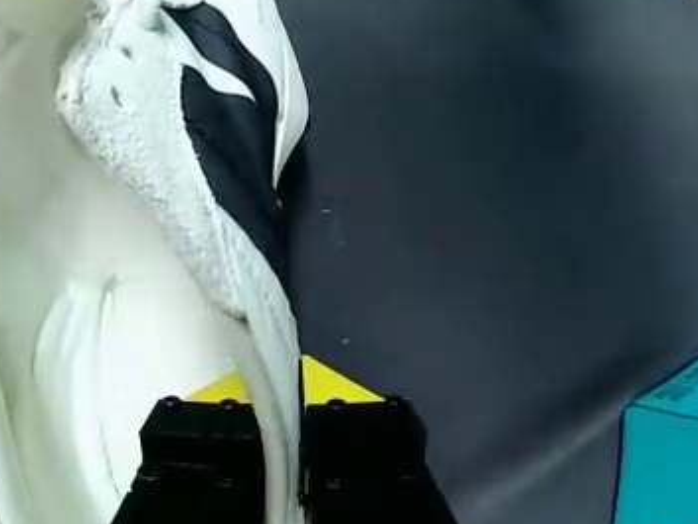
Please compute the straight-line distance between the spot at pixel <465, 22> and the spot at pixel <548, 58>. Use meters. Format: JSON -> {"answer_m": 0.062}
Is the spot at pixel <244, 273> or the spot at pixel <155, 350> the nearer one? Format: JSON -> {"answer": "spot at pixel <244, 273>"}
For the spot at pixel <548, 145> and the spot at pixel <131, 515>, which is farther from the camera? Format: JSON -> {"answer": "spot at pixel <548, 145>"}
